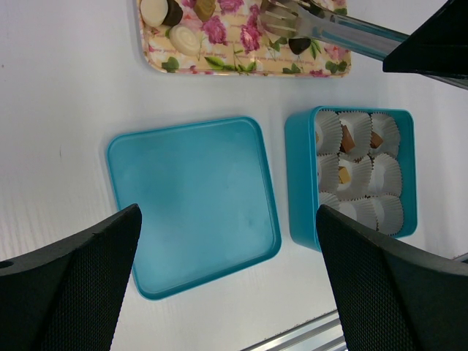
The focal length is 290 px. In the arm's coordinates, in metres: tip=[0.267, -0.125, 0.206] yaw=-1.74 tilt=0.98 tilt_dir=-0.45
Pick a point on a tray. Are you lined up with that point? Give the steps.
Tray: at (197, 179)
Going straight down, the gripper lands at: (163, 200)
Error right in the picture ~ 0.041 m
Error up in the picture ~ 0.024 m
Picture right, in the arm's axes = (cos(yaw), sin(yaw)) = (cos(-1.74), sin(-1.74)) = (-0.168, -0.986)
Picture up, in the arm's axes = (-sin(yaw), cos(yaw)) = (0.986, -0.168)
Move = error right * picture right + error up * picture up = 0.041 * (-0.168, -0.986) + 0.024 * (0.986, -0.168) = (0.017, -0.044) m
Target = tip + move = (0.267, -0.125) + (0.017, -0.044) = (0.284, -0.169) m
Length of the move = sqrt(0.017**2 + (-0.044)**2) = 0.047 m
Lined up (within 0.02 m)? 0.047 >= 0.02, so no
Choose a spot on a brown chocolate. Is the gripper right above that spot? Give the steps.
Brown chocolate: at (348, 144)
Going straight down, the gripper lands at: (163, 200)
Error right in the picture ~ 0.261 m
Error up in the picture ~ 0.078 m
Picture right, in the arm's axes = (cos(yaw), sin(yaw)) = (cos(-1.74), sin(-1.74)) = (-0.168, -0.986)
Picture up, in the arm's axes = (-sin(yaw), cos(yaw)) = (0.986, -0.168)
Move = error right * picture right + error up * picture up = 0.261 * (-0.168, -0.986) + 0.078 * (0.986, -0.168) = (0.033, -0.270) m
Target = tip + move = (0.267, -0.125) + (0.033, -0.270) = (0.300, -0.395) m
Length of the move = sqrt(0.033**2 + (-0.270)**2) = 0.272 m
Lined up (within 0.02 m)? 0.272 >= 0.02, so no
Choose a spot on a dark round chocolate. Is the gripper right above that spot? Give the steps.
Dark round chocolate: at (297, 45)
Going straight down, the gripper lands at: (163, 200)
Error right in the picture ~ 0.171 m
Error up in the picture ~ 0.206 m
Picture right, in the arm's axes = (cos(yaw), sin(yaw)) = (cos(-1.74), sin(-1.74)) = (-0.168, -0.986)
Picture up, in the arm's axes = (-sin(yaw), cos(yaw)) = (0.986, -0.168)
Move = error right * picture right + error up * picture up = 0.171 * (-0.168, -0.986) + 0.206 * (0.986, -0.168) = (0.174, -0.203) m
Target = tip + move = (0.267, -0.125) + (0.174, -0.203) = (0.441, -0.328) m
Length of the move = sqrt(0.174**2 + (-0.203)**2) = 0.267 m
Lined up (within 0.02 m)? 0.267 >= 0.02, so no
